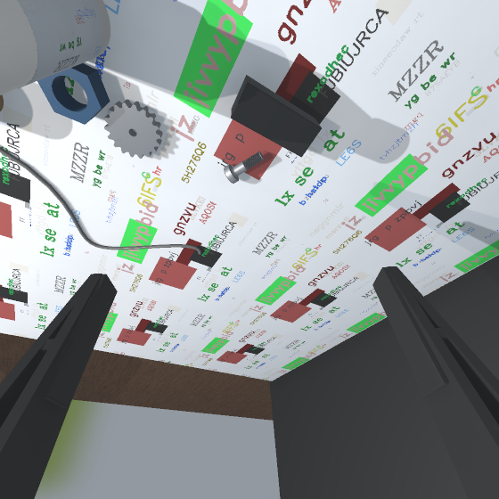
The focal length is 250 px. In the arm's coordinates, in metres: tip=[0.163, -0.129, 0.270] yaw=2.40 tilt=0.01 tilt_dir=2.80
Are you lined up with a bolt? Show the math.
Bolt: at (241, 167)
Where the gripper would land: (239, 115)
Offset right in the image ≈ 0.001 m
Offset up in the image ≈ -0.043 m
Image right, in the arm's axes = (cos(yaw), sin(yaw)) = (cos(2.40), sin(2.40)) = (-0.737, 0.675)
Image up, in the arm's axes = (-sin(yaw), cos(yaw)) = (-0.675, -0.737)
Move = offset right × image right + offset up × image up = 0.001 × (-0.737, 0.675) + (-0.043) × (-0.675, -0.737) = (0.028, 0.032) m
Goal = tip + move = (0.163, -0.129) + (0.028, 0.032) = (0.191, -0.097) m
Length of the move = √(0.028² + 0.032²) = 0.043 m
Lined up (within 0.02 m)? 0.043 ≥ 0.02, so no
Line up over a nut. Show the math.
Nut: at (68, 102)
Where the gripper would land: (239, 115)
Offset right in the image ≈ -0.140 m
Offset up in the image ≈ 0.017 m
Image right, in the arm's axes = (cos(yaw), sin(yaw)) = (cos(2.40), sin(2.40)) = (-0.737, 0.675)
Image up, in the arm's axes = (-sin(yaw), cos(yaw)) = (-0.675, -0.737)
Move = offset right × image right + offset up × image up = -0.140 × (-0.737, 0.675) + 0.017 × (-0.675, -0.737) = (0.092, -0.107) m
Goal = tip + move = (0.163, -0.129) + (0.092, -0.107) = (0.255, -0.236) m
Length of the move = √(0.092² + (-0.107)²) = 0.141 m
Lined up to begin with (within 0.02 m)? 0.141 ≥ 0.02, so no
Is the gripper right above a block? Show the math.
Block: at (274, 117)
Where the gripper would land: (239, 115)
Offset right in the image ≈ 0.029 m
Offset up in the image ≈ 0.006 m
Image right, in the arm's axes = (cos(yaw), sin(yaw)) = (cos(2.40), sin(2.40)) = (-0.737, 0.675)
Image up, in the arm's axes = (-sin(yaw), cos(yaw)) = (-0.675, -0.737)
Move = offset right × image right + offset up × image up = 0.029 × (-0.737, 0.675) + 0.006 × (-0.675, -0.737) = (-0.025, 0.015) m
Goal = tip + move = (0.163, -0.129) + (-0.025, 0.015) = (0.138, -0.114) m
Length of the move = √((-0.025)² + 0.015²) = 0.029 m
Lined up (within 0.02 m)? 0.029 ≥ 0.02, so no
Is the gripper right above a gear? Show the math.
Gear: at (131, 120)
Where the gripper would land: (239, 115)
Offset right in the image ≈ -0.094 m
Offset up in the image ≈ 0.001 m
Image right, in the arm's axes = (cos(yaw), sin(yaw)) = (cos(2.40), sin(2.40)) = (-0.737, 0.675)
Image up, in the arm's axes = (-sin(yaw), cos(yaw)) = (-0.675, -0.737)
Move = offset right × image right + offset up × image up = -0.094 × (-0.737, 0.675) + 0.001 × (-0.675, -0.737) = (0.069, -0.064) m
Goal = tip + move = (0.163, -0.129) + (0.069, -0.064) = (0.232, -0.193) m
Length of the move = √(0.069² + (-0.064)²) = 0.094 m
Lined up (within 0.02 m)? 0.094 ≥ 0.02, so no
